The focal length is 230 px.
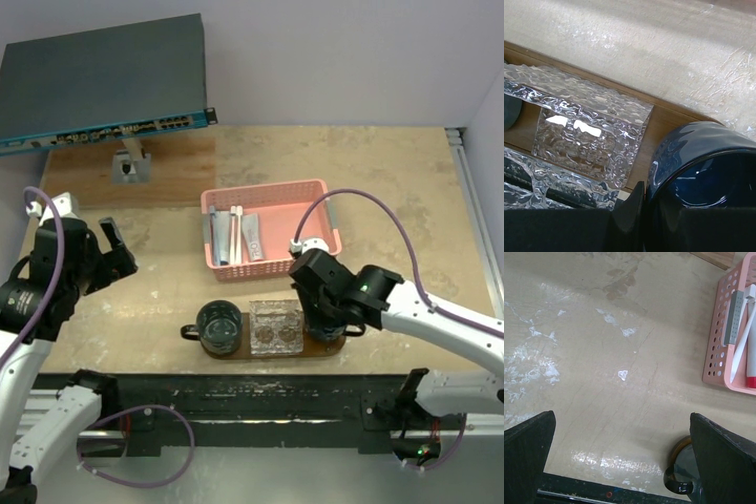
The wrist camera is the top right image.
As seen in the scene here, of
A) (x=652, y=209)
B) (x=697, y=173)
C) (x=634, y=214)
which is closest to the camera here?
(x=634, y=214)

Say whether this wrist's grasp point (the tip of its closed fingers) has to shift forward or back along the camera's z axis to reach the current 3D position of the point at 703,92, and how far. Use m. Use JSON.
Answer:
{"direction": "forward", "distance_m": 0.079}

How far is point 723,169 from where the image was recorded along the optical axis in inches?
7.15

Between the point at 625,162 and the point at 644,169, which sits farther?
the point at 644,169

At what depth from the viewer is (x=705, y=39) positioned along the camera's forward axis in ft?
0.70

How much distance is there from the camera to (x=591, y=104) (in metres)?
0.14

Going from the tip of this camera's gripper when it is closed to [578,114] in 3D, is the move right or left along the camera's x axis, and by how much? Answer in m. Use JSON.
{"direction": "left", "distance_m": 0.044}

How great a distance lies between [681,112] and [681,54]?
0.06 m

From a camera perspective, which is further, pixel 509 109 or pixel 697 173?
pixel 509 109

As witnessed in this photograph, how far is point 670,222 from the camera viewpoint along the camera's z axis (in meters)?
0.07

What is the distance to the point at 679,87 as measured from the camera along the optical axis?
0.23m

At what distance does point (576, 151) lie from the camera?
0.23 meters

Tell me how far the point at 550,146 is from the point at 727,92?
186mm

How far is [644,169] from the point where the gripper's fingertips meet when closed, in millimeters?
84

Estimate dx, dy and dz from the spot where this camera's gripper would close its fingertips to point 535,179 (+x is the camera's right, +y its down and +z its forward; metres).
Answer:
(-0.075, -0.003, 0.010)

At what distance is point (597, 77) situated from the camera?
0.21m

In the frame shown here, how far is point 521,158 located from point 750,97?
0.21m

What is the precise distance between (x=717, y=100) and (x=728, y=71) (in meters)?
0.03

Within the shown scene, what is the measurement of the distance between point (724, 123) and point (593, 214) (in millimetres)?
218

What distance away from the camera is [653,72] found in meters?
0.23

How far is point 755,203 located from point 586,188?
4.79 inches

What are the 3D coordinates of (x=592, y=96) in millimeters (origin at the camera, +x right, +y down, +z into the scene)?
(-24, -20, 158)

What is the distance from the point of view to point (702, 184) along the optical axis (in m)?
0.18

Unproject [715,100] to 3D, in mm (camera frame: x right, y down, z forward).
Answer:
(87, -26, 224)

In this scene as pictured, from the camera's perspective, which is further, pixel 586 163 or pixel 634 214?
pixel 586 163

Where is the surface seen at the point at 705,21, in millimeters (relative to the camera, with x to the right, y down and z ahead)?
(71, -99, 209)

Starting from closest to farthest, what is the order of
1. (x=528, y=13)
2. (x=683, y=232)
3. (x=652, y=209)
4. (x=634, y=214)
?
(x=683, y=232) < (x=634, y=214) < (x=652, y=209) < (x=528, y=13)
